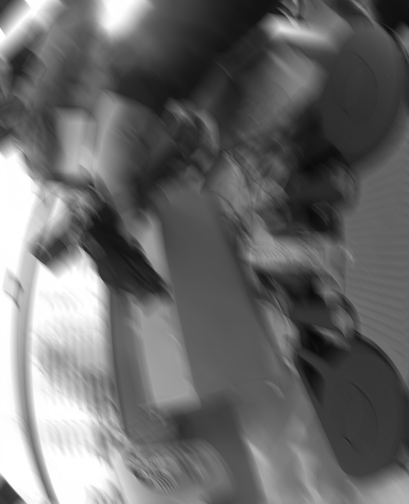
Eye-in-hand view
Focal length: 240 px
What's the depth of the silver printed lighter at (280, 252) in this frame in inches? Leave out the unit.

4.9

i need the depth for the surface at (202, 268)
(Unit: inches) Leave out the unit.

9.5

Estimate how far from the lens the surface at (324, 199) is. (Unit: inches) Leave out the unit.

2.8

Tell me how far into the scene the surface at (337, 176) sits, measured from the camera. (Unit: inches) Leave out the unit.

2.4

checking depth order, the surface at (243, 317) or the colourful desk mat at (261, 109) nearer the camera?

surface at (243, 317)

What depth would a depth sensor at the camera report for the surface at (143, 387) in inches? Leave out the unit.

11.5

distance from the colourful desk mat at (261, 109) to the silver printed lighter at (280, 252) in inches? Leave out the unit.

9.7

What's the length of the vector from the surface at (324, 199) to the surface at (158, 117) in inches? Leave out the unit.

7.1

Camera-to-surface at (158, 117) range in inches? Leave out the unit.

7.4

